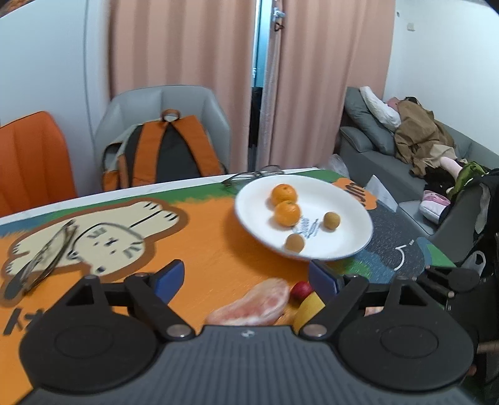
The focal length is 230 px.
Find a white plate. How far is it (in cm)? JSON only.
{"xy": [319, 197], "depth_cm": 39.3}
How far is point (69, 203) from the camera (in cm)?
35.5
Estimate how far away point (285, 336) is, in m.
0.057
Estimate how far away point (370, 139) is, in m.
1.768
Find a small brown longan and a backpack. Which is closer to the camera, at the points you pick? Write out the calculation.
Small brown longan: pixel (295, 242), depth: about 28.2 cm
Backpack: pixel (163, 149), depth: about 63.4 cm
Comparison: 28.2 < 63.4
Closer to the camera: small brown longan
